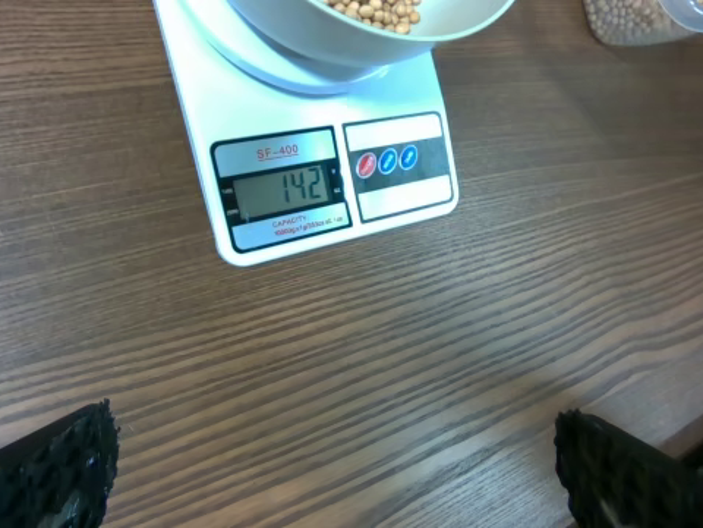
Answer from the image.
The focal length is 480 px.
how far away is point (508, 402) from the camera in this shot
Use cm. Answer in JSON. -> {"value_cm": 32.0}
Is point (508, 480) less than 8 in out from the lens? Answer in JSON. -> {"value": false}
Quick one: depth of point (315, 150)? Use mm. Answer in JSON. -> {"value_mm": 252}
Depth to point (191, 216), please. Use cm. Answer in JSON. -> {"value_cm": 24.2}
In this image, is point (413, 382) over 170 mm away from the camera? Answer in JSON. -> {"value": true}
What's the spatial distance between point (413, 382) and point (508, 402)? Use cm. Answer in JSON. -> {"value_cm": 7.8}
